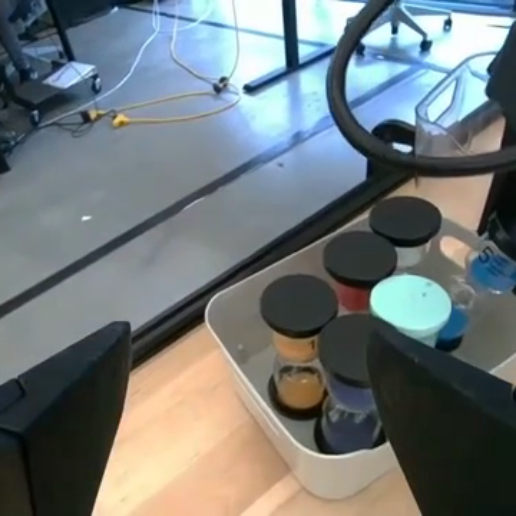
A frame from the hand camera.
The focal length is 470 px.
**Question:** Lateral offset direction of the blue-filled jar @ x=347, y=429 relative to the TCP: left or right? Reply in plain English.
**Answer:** With respect to the fingers, the blue-filled jar @ x=347, y=429 is located on the right.

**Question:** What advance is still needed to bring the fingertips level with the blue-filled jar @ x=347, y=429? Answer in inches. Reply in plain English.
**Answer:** The remaining forward travel before the fingers are even with the blue-filled jar @ x=347, y=429 is 5.5 in.

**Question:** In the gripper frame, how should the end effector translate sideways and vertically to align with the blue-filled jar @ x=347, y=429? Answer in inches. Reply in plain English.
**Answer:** The alignment correction needed for the blue-filled jar @ x=347, y=429 in the tool frame is 3.1 in right and 5.5 in down.

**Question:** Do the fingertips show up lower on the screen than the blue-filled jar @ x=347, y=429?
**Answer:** No.

